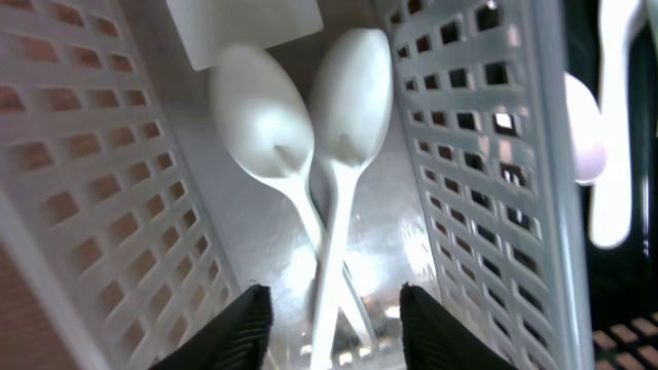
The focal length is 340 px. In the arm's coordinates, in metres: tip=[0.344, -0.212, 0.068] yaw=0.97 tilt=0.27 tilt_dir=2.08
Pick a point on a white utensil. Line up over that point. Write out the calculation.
White utensil: pixel (353, 88)
Going straight down, the gripper lands at: (314, 221)
Error right in the image ≈ 0.014 m
Error up in the image ≈ 0.063 m
Image right, in the arm's axes = (cos(yaw), sin(yaw)) = (cos(0.97), sin(0.97)) = (0.565, 0.825)
Image up, in the arm's axes = (-sin(yaw), cos(yaw)) = (-0.825, 0.565)
Move = error right × image right + error up × image up = 0.014 × (0.565, 0.825) + 0.063 × (-0.825, 0.565) = (-0.044, 0.047) m
Target = tip + move = (0.344, -0.212) + (-0.044, 0.047) = (0.300, -0.165) m
Length of the move = √((-0.044)² + 0.047²) = 0.064 m
Lined up to begin with (within 0.02 m)? 0.064 ≥ 0.02, so no
